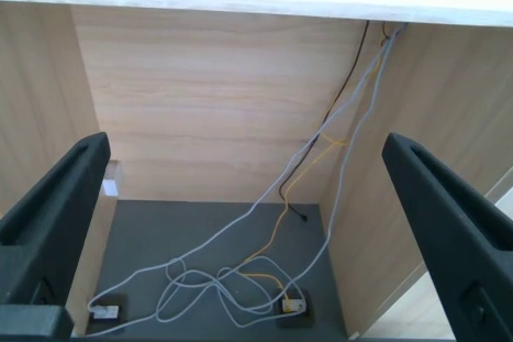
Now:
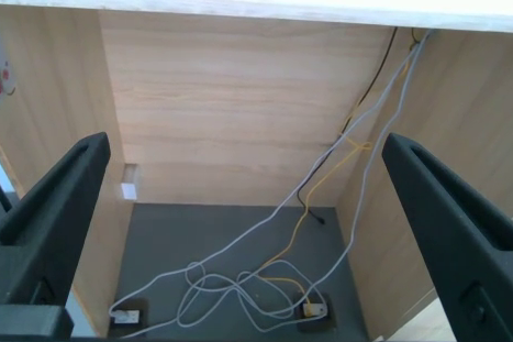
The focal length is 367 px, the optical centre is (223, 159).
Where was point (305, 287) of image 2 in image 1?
[284, 283]
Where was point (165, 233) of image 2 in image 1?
[147, 229]
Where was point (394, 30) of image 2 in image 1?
[366, 25]
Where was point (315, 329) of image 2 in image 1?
[294, 325]
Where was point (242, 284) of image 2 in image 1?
[221, 280]
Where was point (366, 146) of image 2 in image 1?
[344, 142]
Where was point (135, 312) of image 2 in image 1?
[114, 308]
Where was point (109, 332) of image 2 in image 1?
[88, 327]
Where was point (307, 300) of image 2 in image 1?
[285, 296]
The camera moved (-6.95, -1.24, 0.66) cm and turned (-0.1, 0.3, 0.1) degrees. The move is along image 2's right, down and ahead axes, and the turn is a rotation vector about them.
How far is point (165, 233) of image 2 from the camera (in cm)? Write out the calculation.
Same point in image 1: (147, 229)
Lens distortion: small
Corrected for the turn = (147, 229) rotated by (0.1, -0.3, -0.1) degrees = (145, 229)
Parallax in x = 145 - 165 = -20 px
Pixels from centre = 145 - 223 = -78 px
Depth = (focal length * move right - pixels from centre * move ahead) / parallax = (367 * (-6.95) - (-78) * 0.66) / (-20) = (-2550.65 - (-51.48)) / (-20) = -2499.17 / (-20) = 125.0 cm
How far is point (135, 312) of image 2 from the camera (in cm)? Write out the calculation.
Same point in image 1: (114, 308)
Lens distortion: small
Corrected for the turn = (114, 308) rotated by (0.1, -0.3, -0.1) degrees = (112, 308)
Parallax in x = 112 - 135 = -23 px
Pixels from centre = 112 - 223 = -111 px
Depth = (focal length * move right - pixels from centre * move ahead) / parallax = (367 * (-6.95) - (-111) * 0.66) / (-23) = (-2550.65 - (-73.26)) / (-23) = -2477.39 / (-23) = 107.7 cm
